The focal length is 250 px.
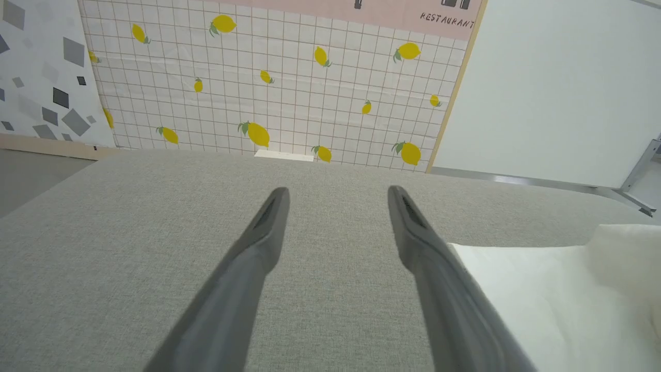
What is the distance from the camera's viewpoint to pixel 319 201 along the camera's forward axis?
0.36 meters

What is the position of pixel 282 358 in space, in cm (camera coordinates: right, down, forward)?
(-3.5, 13.5, 18.5)

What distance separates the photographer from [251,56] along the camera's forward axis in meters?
0.83

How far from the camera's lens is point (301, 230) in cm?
30.3

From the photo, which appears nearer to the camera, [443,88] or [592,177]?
[443,88]

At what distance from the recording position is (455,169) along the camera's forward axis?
120.9 cm

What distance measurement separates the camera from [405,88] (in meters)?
0.87

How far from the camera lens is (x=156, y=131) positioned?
0.97 meters

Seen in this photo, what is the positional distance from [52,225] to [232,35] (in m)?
0.73

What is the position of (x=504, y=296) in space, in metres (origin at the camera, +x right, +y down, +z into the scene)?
(0.176, 0.120, 0.248)

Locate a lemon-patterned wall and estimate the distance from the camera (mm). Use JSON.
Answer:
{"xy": [284, 78], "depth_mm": 864}

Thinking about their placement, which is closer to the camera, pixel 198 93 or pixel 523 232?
pixel 523 232

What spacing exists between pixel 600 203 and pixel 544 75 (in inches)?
30.18

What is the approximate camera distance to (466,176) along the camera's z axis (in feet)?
4.00

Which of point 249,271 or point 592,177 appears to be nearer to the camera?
point 249,271

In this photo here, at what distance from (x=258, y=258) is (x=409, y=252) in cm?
5.3

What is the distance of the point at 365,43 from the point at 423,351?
836 mm

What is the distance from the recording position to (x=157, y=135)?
0.98 m
